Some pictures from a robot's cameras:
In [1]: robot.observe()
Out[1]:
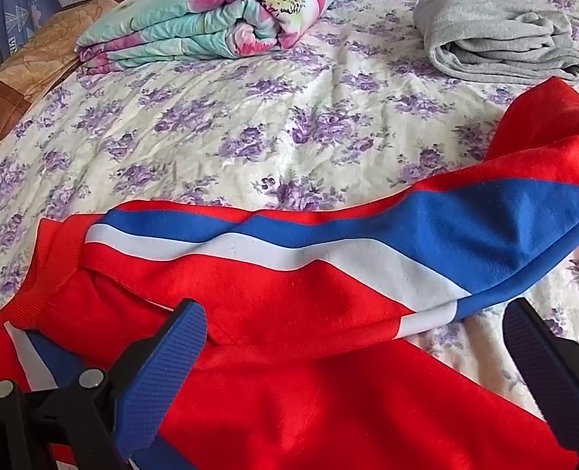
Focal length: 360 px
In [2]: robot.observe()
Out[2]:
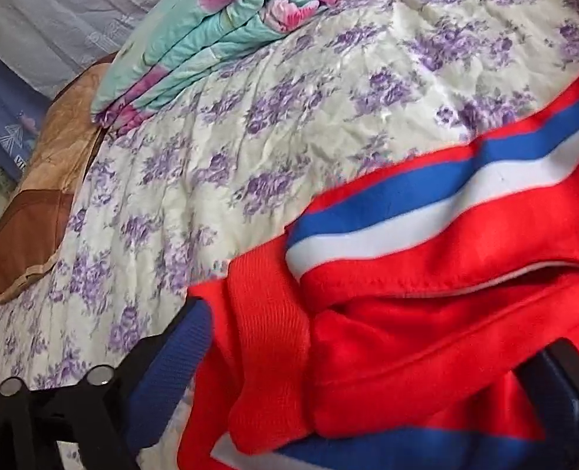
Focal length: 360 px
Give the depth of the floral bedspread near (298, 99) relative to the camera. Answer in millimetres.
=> Roughly 283 mm
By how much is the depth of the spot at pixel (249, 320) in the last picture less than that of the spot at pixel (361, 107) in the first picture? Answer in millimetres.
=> 196 mm
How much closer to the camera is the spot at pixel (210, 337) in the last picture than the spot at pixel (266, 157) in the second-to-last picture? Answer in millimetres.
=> 155 mm
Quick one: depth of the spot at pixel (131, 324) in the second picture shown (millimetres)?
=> Roughly 257 mm
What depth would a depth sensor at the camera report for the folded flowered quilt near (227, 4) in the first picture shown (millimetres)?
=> Roughly 428 mm
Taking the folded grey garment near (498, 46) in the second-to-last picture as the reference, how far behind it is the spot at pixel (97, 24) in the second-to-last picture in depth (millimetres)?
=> Roughly 191 mm
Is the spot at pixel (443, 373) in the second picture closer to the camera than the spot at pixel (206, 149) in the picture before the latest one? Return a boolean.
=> True
